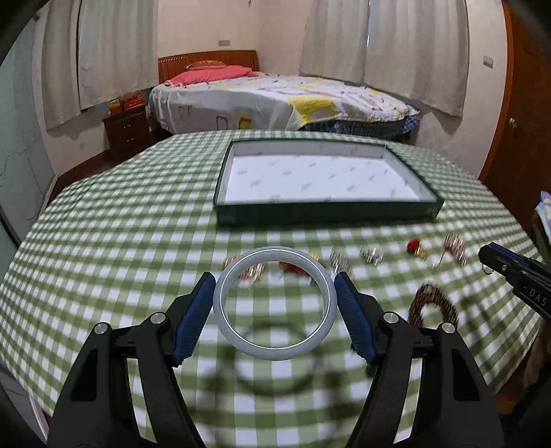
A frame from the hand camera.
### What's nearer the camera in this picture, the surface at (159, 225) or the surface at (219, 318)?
surface at (219, 318)

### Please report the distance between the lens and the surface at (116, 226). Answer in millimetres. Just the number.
245

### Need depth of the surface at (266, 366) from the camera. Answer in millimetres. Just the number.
135

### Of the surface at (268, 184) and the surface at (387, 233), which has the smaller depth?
surface at (387, 233)

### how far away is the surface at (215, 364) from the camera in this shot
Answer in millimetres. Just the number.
133

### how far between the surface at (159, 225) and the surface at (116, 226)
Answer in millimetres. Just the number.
78

